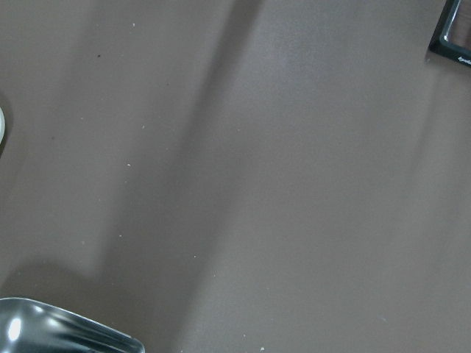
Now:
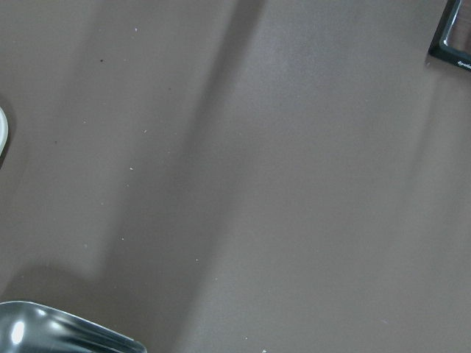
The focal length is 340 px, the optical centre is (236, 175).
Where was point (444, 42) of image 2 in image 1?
[445, 38]
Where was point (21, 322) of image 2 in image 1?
[18, 319]
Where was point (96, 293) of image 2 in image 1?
[93, 290]
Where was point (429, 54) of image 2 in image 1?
[429, 49]
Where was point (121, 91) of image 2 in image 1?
[118, 87]
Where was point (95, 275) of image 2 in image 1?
[92, 272]
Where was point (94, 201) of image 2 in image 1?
[92, 198]
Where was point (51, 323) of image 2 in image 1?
[49, 320]
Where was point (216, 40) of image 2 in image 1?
[215, 36]
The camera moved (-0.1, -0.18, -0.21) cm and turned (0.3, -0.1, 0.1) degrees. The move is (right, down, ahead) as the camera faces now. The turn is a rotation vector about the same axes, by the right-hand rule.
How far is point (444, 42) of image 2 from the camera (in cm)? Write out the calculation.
Same point in image 1: (445, 38)
Lens distortion: small
With the camera's turn undone = (445, 38) rotated by (-0.3, 0.1, -0.1) degrees = (445, 40)
Shift in y = 40 - 42 = -2 px, too small to triangulate
Depth ~ 30.5 cm
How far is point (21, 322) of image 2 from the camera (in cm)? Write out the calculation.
Same point in image 1: (18, 319)
Lens distortion: small
With the camera's turn undone = (18, 319) rotated by (-0.3, 0.1, -0.1) degrees = (19, 321)
Shift in x = 19 - 21 = -2 px, too small to triangulate
Depth ~ 27.4 cm
